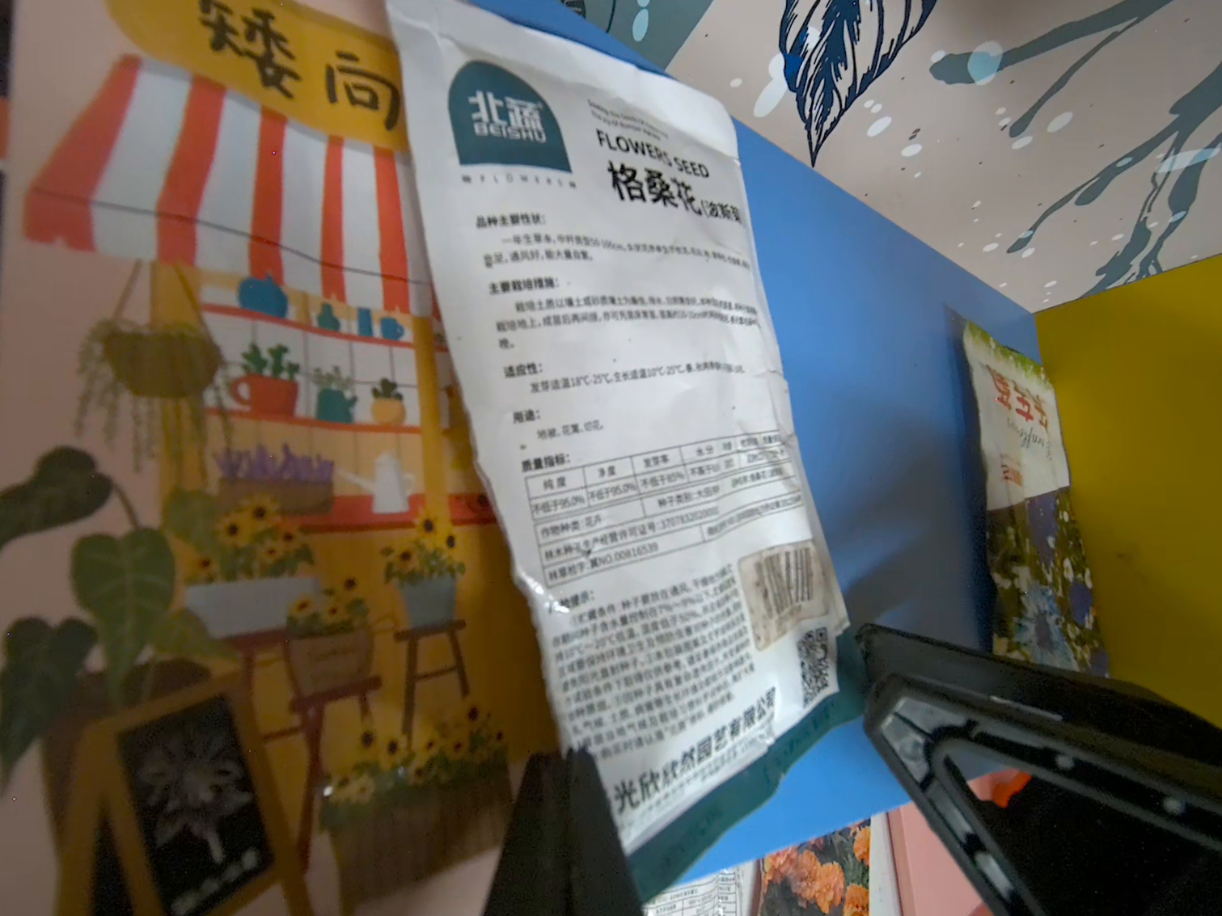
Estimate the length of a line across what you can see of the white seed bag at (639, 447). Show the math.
Actual size ≈ 16.2 cm
Endpoints: (544, 34), (717, 784)
Size in the image = sqrt((717 - 544)^2 + (784 - 34)^2) = 770 px
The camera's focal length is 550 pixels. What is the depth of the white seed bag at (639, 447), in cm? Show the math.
Depth = focal length * actual size / size in the image = 550 * 16.2 / 770 = 11.6 cm
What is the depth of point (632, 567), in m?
0.111
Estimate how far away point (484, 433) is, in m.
0.102
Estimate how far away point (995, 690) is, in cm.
13.5
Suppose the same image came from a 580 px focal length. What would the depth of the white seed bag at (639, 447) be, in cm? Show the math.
Depth = focal length * actual size / size in the image = 580 * 16.2 / 770 = 12.2 cm
